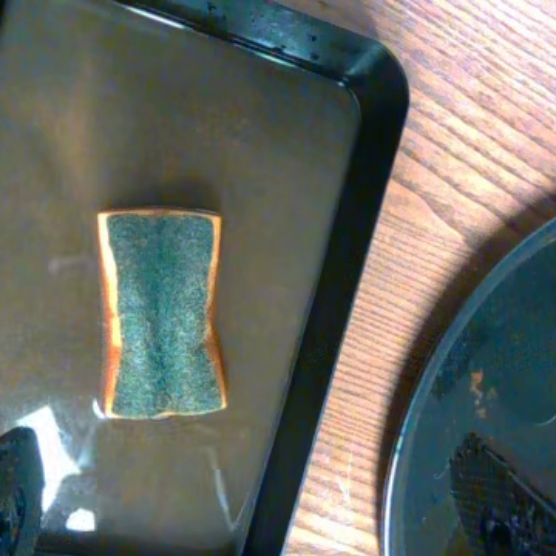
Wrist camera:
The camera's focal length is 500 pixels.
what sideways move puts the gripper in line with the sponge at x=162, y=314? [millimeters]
left 37
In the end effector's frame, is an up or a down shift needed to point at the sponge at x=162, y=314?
down
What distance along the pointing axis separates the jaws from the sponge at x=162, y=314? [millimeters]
123
